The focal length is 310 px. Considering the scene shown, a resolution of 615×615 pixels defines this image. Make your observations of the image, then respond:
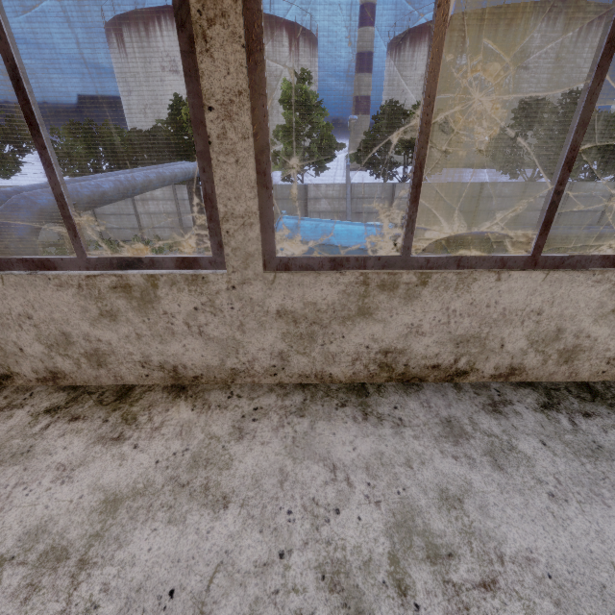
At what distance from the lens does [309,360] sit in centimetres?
199

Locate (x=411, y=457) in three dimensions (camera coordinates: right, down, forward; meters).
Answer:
(0.54, 0.78, 1.59)

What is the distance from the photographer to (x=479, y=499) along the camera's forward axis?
1.40 m

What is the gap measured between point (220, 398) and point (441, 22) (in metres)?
2.17

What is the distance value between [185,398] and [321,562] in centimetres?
121

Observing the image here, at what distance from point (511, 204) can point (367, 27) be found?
211 ft

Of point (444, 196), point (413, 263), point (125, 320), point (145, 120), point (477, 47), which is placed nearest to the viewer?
point (413, 263)

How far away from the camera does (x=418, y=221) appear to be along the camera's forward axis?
21.4m

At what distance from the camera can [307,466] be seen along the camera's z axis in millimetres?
1548

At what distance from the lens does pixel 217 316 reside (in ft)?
6.02

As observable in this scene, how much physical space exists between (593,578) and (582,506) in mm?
299

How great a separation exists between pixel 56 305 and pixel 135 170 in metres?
10.4

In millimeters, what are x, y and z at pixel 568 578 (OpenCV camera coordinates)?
(970, 1010, 1144)

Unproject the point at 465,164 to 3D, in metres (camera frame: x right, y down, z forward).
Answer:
(39.90, -36.02, 77.62)

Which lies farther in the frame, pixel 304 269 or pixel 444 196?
pixel 444 196

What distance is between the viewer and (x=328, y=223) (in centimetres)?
1477

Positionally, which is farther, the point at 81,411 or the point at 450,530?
the point at 81,411

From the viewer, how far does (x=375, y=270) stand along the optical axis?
1.73m

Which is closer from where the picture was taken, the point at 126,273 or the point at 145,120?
the point at 126,273

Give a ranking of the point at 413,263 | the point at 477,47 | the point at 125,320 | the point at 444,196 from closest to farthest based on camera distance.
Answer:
the point at 413,263 → the point at 125,320 → the point at 444,196 → the point at 477,47

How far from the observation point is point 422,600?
109cm

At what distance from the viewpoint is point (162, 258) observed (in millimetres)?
1689

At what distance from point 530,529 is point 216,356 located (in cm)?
178
